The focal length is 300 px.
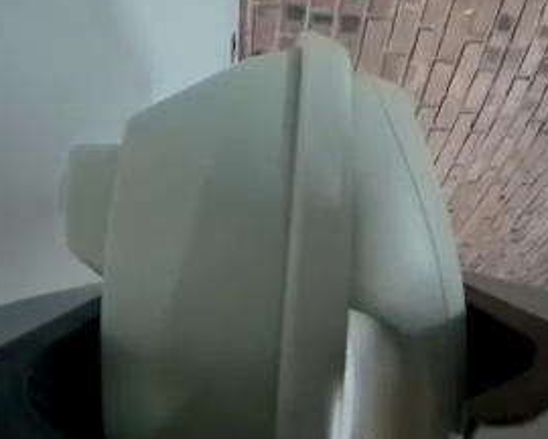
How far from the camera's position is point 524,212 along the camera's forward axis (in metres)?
0.950

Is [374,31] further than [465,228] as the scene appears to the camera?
No

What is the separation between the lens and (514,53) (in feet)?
1.674

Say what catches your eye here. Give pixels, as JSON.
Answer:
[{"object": "telephone", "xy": [277, 391]}]

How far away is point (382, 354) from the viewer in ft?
0.233

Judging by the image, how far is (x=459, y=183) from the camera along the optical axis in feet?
2.768

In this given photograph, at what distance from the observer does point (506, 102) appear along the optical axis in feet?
2.009

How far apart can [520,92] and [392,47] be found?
1.234 ft

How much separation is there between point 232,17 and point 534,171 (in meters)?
0.992

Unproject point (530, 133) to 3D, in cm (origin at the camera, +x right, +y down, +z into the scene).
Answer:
(71.7, -19.6, 67.8)

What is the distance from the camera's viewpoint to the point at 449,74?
0.571 meters

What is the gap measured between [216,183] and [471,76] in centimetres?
75.0

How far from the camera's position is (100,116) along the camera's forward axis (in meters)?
0.155

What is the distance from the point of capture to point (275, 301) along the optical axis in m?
0.062

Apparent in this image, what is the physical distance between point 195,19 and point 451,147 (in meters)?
0.731

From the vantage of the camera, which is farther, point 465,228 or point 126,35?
point 465,228

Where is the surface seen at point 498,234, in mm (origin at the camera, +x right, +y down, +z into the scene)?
(859, 102, 1055)
